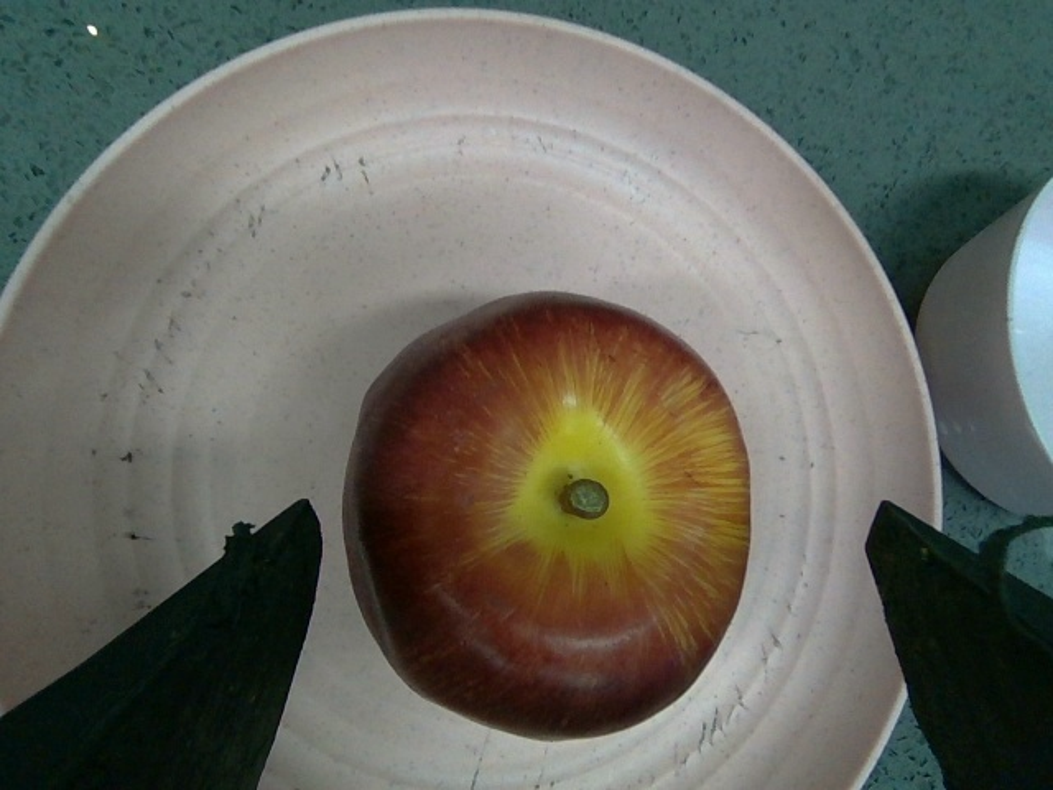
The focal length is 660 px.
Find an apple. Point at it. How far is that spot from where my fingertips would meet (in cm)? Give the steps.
Where the fingertips would meet: at (592, 523), depth: about 10.2 cm
Apple: at (547, 489), depth: about 10.0 cm
Ahead = object depth - fingertip depth = 10.0 - 10.2 = -0.2 cm
Right of the fingertips: about -0.7 cm
Down from the fingertips: about -0.5 cm
Distance = sqrt(ahead^2 + right^2 + down^2) = sqrt((-0.2)^2 + (-0.7)^2 + (-0.5)^2) = 0.9 cm
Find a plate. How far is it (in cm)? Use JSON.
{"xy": [371, 176], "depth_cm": 16.9}
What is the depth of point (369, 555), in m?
0.100
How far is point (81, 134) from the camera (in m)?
0.165
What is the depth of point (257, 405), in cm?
15.8
